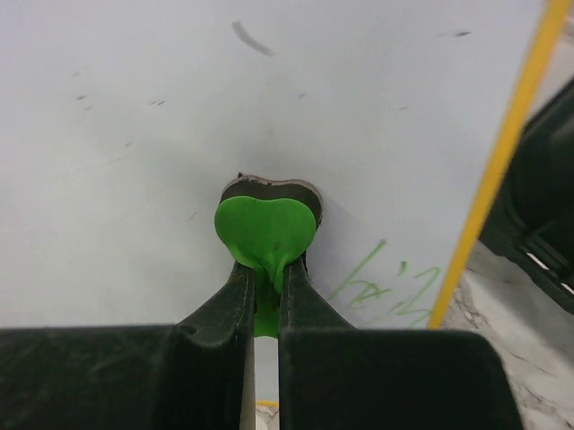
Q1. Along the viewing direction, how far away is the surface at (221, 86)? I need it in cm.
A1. 11.0 centimetres

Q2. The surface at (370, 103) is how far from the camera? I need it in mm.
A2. 113 millimetres

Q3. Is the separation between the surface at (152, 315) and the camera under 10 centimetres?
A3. nope

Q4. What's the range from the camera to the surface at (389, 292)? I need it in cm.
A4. 15.8 centimetres

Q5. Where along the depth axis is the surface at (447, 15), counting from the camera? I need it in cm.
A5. 10.1 centimetres

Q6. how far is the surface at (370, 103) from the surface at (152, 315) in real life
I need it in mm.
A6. 146 millimetres

